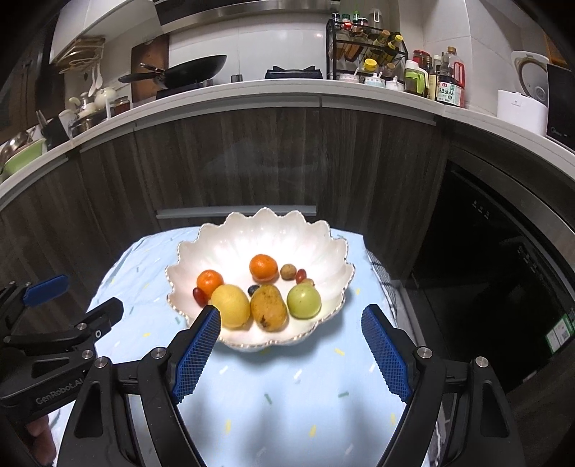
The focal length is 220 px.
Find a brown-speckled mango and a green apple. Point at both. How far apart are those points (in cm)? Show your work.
Brown-speckled mango: pixel (268, 307), depth ≈ 28.5 cm
Green apple: pixel (304, 302), depth ≈ 29.2 cm
Difference across the image ≈ 4.7 cm
Depth difference = 29.2 - 28.5 = 0.7 cm
Distance = √(difference across the image² + depth difference²) = √(4.7² + 0.7²) = 4.8 cm
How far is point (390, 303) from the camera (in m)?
0.326
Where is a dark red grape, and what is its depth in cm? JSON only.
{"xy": [199, 295], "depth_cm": 30.7}
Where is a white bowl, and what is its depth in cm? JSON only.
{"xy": [252, 234], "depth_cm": 43.0}
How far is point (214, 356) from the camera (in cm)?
26.6
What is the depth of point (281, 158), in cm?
59.9
